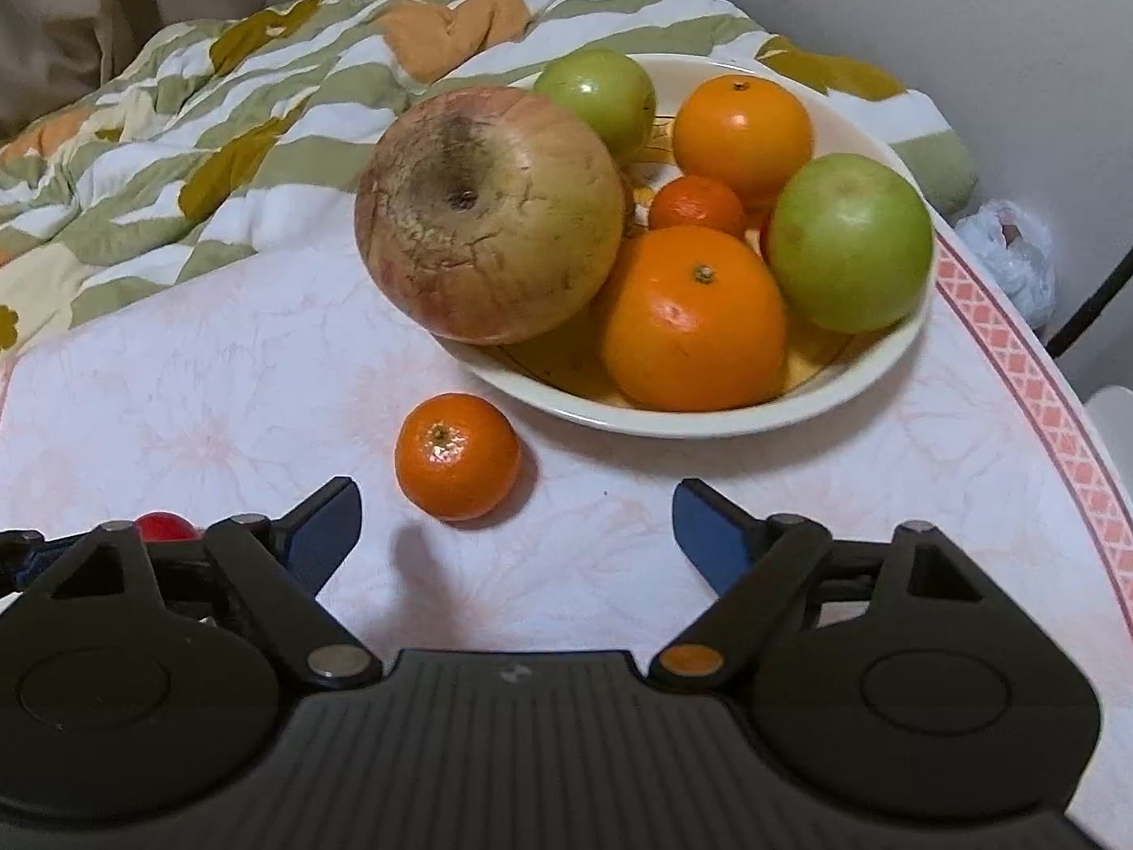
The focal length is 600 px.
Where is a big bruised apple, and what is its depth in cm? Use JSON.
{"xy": [488, 214], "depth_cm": 14.0}
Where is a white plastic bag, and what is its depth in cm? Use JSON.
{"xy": [1011, 243], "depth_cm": 50.6}
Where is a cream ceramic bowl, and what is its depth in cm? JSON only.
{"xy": [676, 72], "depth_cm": 25.7}
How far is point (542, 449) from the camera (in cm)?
19.0
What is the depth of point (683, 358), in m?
0.156
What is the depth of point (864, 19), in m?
0.635
